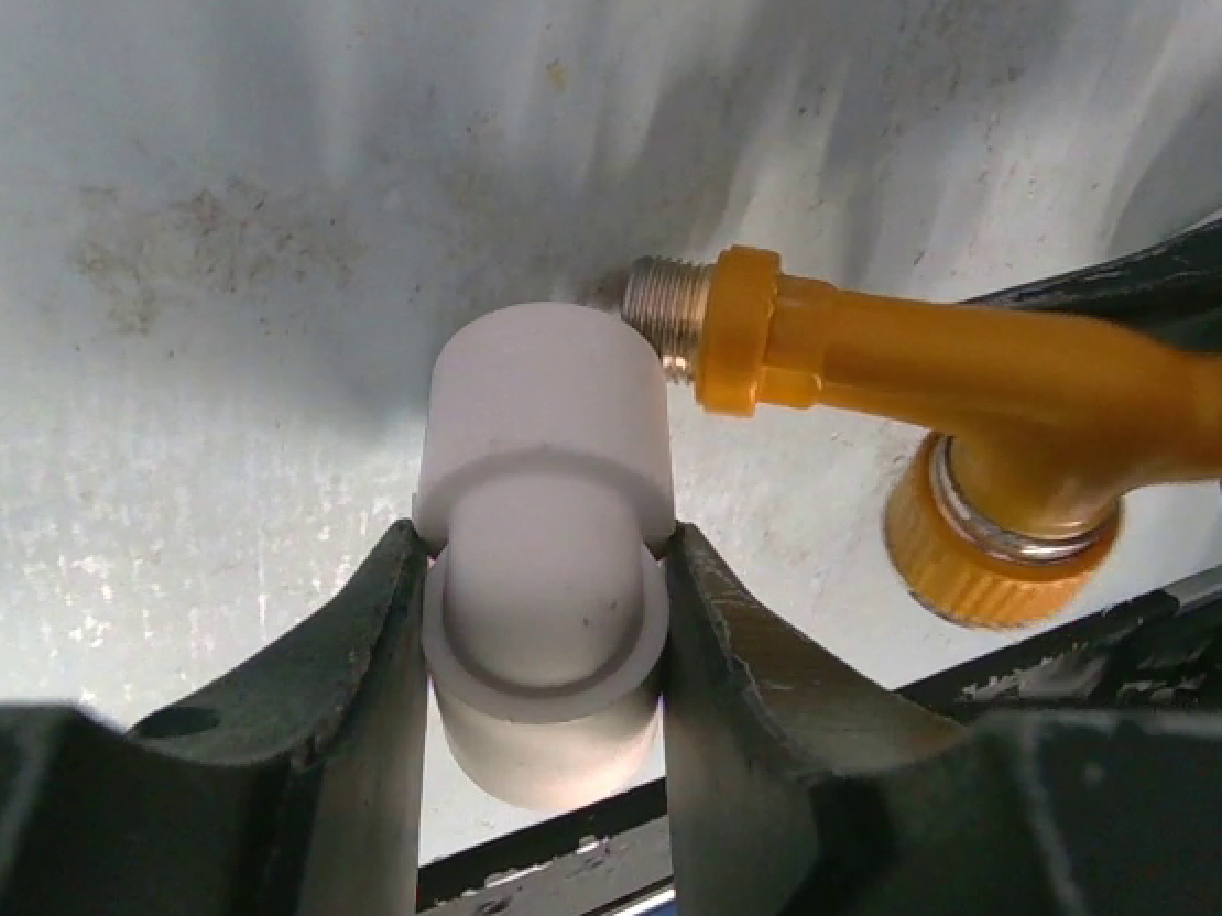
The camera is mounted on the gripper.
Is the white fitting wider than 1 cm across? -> Yes
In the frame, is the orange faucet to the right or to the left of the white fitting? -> right
